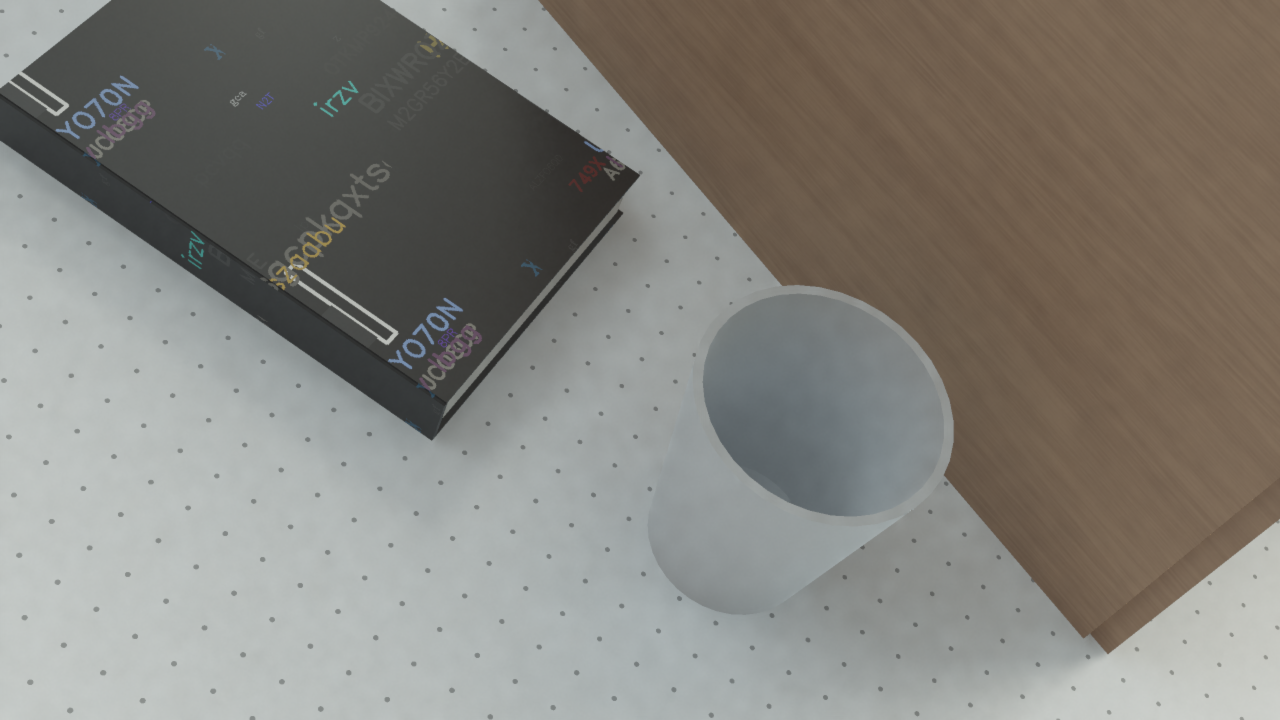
**Question:** what is distance of the spot at (722,68) to the camera
Answer in a sentence.
**Answer:** I'd say 61.5 cm.

**Question:** Distance of the spot at (1190,57) from camera < 20 cm? Return a boolean.
**Answer:** False

**Question:** what depth is the cup at (803,437) at
Answer in a sentence.
**Answer:** That's 57.4 cm.

